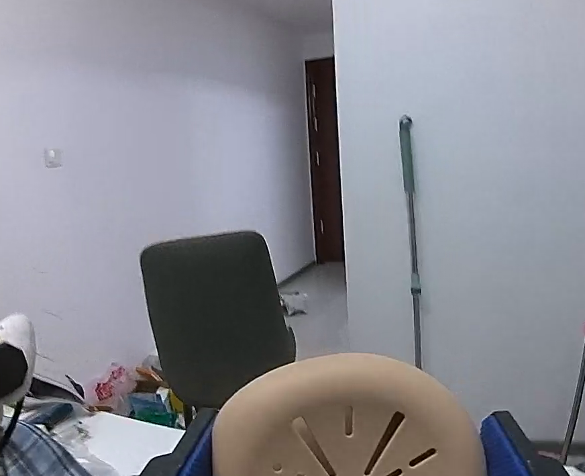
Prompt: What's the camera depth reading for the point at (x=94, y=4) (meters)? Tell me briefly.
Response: Roughly 1.75 m from the viewpoint.

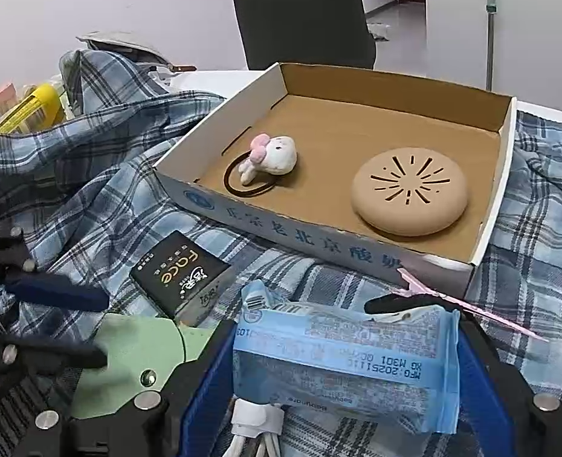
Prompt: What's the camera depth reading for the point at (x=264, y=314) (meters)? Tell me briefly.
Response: Roughly 0.11 m from the viewpoint.

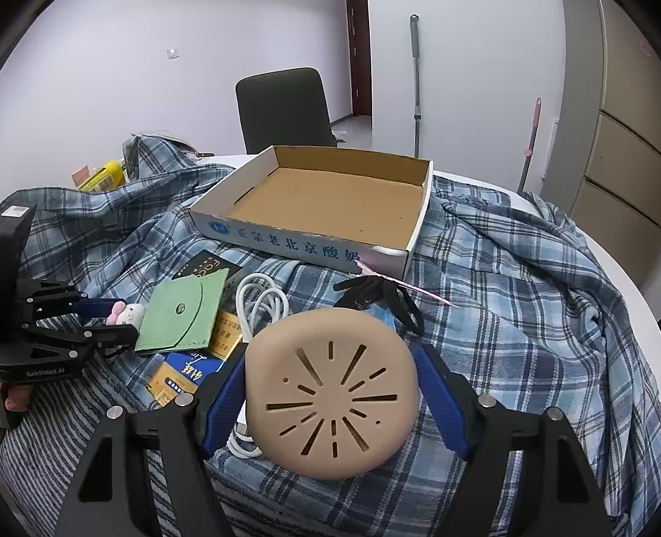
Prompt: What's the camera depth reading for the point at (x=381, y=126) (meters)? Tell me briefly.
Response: Roughly 1.24 m from the viewpoint.

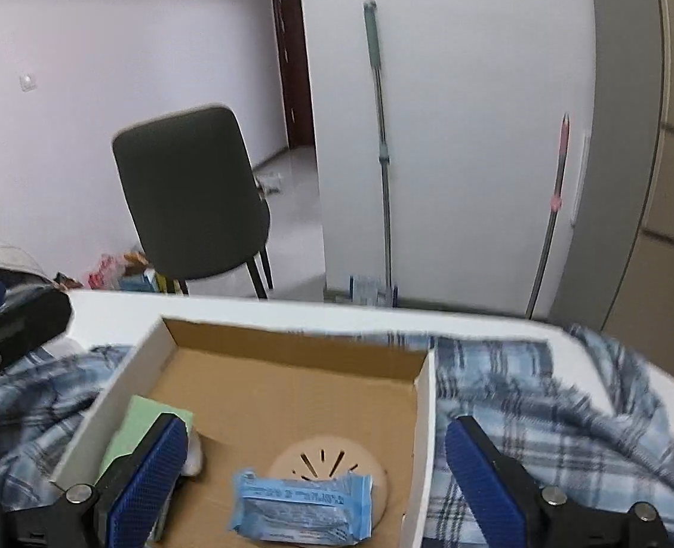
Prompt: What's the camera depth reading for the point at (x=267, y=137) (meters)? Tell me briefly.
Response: Roughly 3.56 m from the viewpoint.

